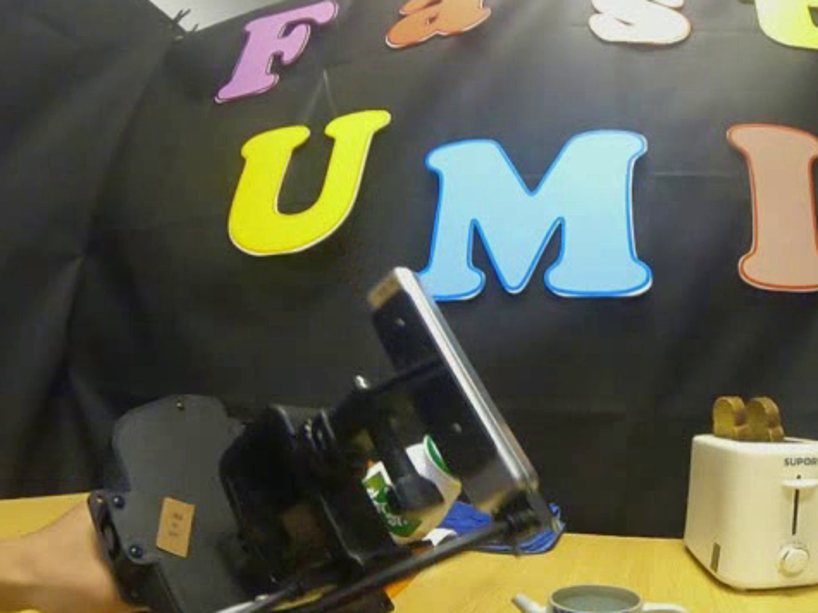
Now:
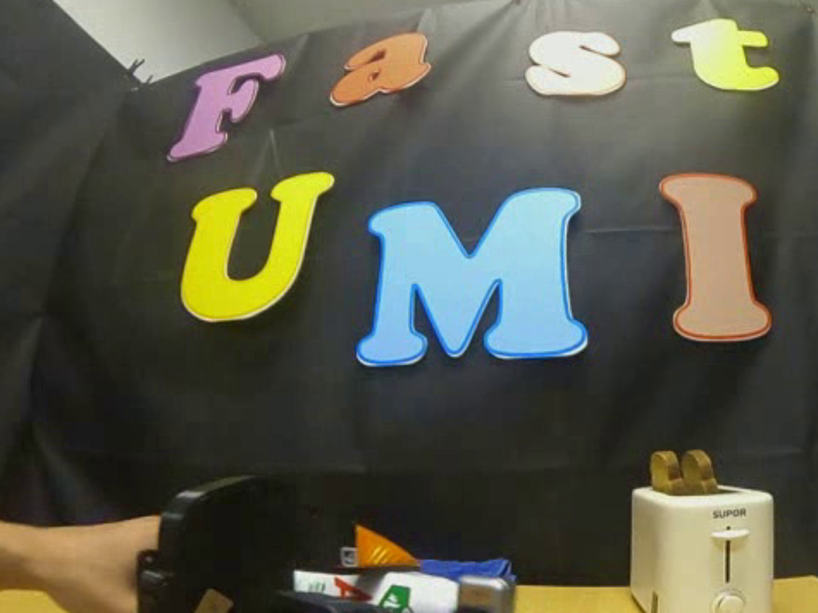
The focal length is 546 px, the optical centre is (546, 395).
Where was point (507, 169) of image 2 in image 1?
[570, 111]
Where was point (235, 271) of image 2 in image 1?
[285, 205]
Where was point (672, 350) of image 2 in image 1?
[736, 297]
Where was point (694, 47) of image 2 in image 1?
[759, 4]
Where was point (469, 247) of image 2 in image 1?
[531, 184]
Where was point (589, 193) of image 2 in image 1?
[655, 137]
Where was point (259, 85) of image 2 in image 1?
[311, 29]
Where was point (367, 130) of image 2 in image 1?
[425, 70]
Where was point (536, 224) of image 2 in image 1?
[600, 165]
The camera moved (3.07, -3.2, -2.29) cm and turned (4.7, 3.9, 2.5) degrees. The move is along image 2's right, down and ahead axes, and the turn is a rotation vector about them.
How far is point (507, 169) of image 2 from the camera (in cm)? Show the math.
Match in image 1: (570, 111)
Lens distortion: too large to triangulate
Estimated depth: about 85.3 cm
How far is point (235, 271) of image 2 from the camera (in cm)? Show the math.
Match in image 1: (285, 205)
Lens distortion: too large to triangulate
Estimated depth: about 82.9 cm
